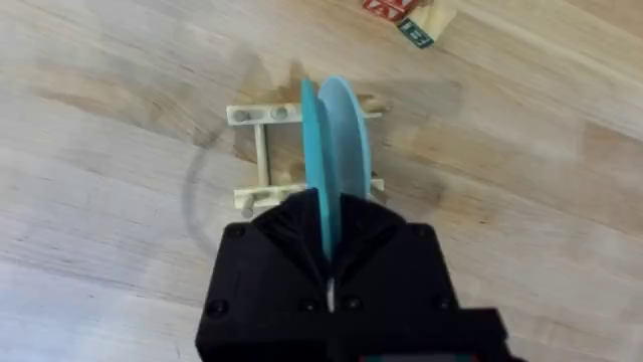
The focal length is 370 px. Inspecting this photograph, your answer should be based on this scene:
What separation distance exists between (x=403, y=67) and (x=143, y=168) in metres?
0.23

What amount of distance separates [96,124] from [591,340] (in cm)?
52.6

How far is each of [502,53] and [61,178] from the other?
0.39 m

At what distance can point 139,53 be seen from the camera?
288 mm

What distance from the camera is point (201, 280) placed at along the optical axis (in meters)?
0.32

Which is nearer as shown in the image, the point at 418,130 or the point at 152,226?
the point at 152,226

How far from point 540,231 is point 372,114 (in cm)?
21.3

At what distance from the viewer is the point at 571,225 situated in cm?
37.1

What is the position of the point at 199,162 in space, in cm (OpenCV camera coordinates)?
(-10.5, -1.1, 30.6)

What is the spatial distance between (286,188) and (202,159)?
0.07 meters

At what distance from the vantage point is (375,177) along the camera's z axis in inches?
12.78

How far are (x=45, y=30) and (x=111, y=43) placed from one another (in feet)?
0.15

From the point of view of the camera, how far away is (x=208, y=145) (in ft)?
1.00

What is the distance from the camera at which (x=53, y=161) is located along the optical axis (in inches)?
11.38

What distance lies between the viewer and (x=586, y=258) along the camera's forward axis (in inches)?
14.94

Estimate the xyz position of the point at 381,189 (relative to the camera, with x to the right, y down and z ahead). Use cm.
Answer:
(4.9, 1.2, 32.8)

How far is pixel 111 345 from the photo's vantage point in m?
0.32

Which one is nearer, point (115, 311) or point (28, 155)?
point (28, 155)

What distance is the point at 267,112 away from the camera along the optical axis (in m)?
0.29

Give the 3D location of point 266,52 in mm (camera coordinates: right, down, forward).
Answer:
(-49, -101, 302)

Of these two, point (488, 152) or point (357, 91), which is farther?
point (488, 152)
